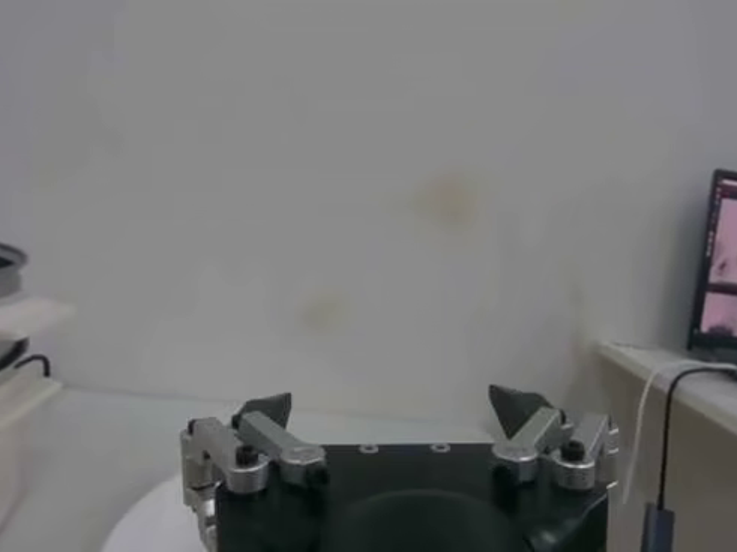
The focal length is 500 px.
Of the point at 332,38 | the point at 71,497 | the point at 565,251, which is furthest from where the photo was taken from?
the point at 565,251

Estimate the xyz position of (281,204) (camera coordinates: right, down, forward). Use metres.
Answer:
(-0.114, -0.093, 0.648)

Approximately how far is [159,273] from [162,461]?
9.67 inches

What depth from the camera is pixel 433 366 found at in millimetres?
697

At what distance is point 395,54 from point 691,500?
60.3cm

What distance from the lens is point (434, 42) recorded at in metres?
0.630

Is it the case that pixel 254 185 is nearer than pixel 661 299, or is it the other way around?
pixel 254 185

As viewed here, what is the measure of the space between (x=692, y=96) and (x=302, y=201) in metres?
0.544

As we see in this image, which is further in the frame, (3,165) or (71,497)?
(3,165)

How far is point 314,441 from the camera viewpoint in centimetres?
60.4

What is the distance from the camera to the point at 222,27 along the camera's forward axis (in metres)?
0.615

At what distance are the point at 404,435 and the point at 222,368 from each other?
26.2cm

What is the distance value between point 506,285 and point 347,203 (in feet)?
0.811

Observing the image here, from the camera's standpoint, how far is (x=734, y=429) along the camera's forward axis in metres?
0.447

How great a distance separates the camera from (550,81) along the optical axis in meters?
0.648

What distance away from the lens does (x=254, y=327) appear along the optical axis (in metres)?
0.668

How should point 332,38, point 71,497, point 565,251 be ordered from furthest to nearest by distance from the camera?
1. point 565,251
2. point 332,38
3. point 71,497

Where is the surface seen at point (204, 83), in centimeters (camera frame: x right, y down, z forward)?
(-20.5, -24.2, 62.2)

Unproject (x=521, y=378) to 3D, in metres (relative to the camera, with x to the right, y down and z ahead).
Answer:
(0.221, 0.148, 0.710)

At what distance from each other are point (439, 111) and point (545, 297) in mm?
294

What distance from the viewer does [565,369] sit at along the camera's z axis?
713 mm

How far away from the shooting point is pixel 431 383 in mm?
701

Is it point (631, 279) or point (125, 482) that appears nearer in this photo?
point (125, 482)
